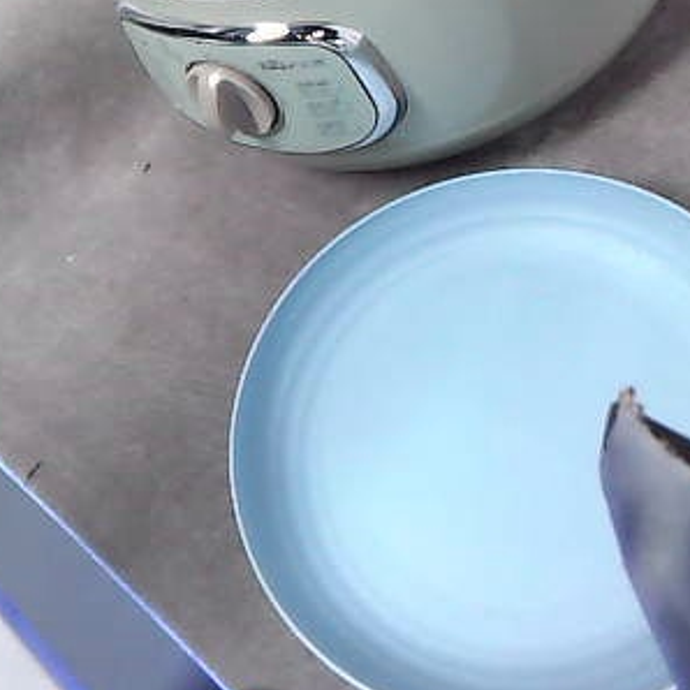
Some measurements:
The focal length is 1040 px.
the knob located at 232,103 how wide
Use cm. -> 3.7 centimeters
what's the real distance the knob located at 232,103 to the plate located at 434,376
Use cm. -> 13.1 centimeters
